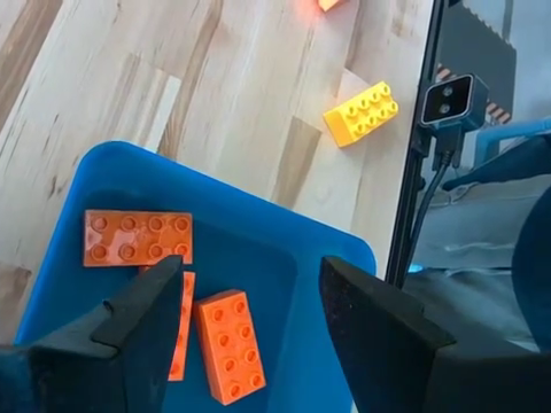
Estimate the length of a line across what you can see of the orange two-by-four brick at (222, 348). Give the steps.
Actual size ≈ 3.4 cm
Opposite edges: (203, 353), (255, 341)
Size in the image = √((255 - 203)² + (353 - 341)²) = 53 px
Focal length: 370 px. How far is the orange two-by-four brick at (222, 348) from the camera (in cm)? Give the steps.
Depth = focal length · actual size / size in the image = 370 · 3.4 / 53 = 23.7 cm
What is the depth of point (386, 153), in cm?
34.3
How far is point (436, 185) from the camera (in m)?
0.334
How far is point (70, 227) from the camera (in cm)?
22.0
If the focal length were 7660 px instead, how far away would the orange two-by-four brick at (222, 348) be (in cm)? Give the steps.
Depth = focal length · actual size / size in the image = 7660 · 3.4 / 53 = 491.4 cm
